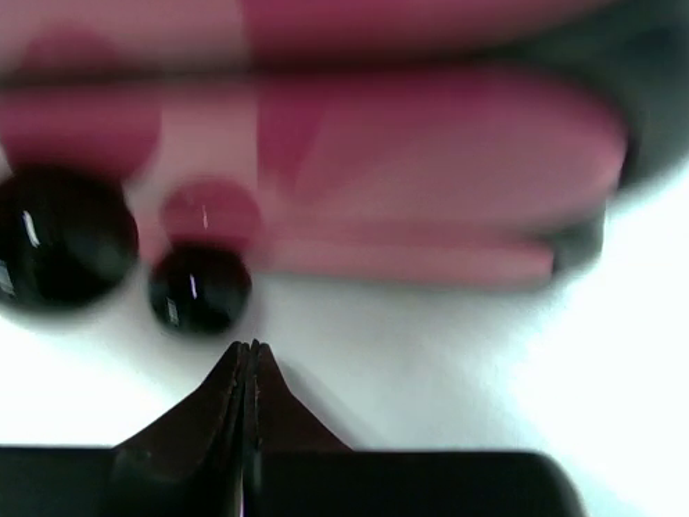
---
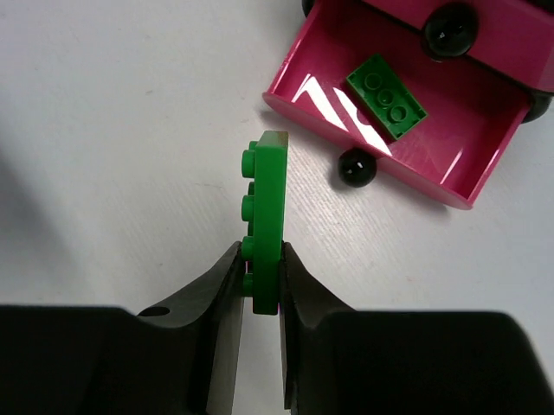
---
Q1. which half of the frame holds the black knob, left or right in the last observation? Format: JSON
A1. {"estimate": "right"}

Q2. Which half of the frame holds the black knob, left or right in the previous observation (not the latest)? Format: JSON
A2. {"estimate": "left"}

